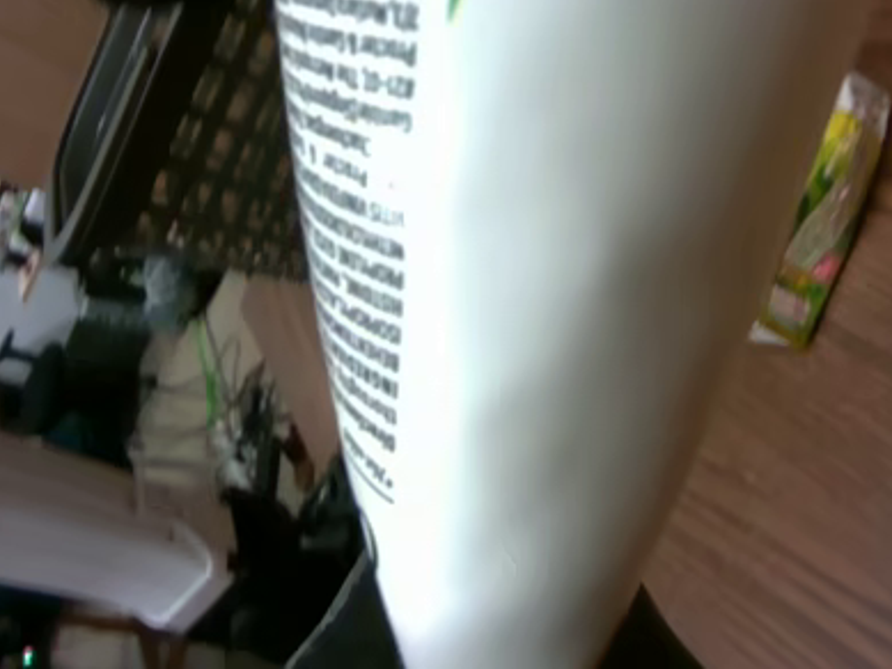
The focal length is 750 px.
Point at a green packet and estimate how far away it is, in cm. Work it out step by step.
Location: (849, 154)
Opposite edges: (781, 343), (876, 85)
Size in the image = sqrt((876 - 781)^2 + (343 - 85)^2) = 275 px
Actual size: about 13.4 cm
Distance = focal length * actual size / size in the image = 750 * 13.4 / 275 = 36.5 cm
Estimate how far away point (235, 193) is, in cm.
53.3
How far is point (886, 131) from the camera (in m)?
0.376
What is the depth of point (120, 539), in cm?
38.3
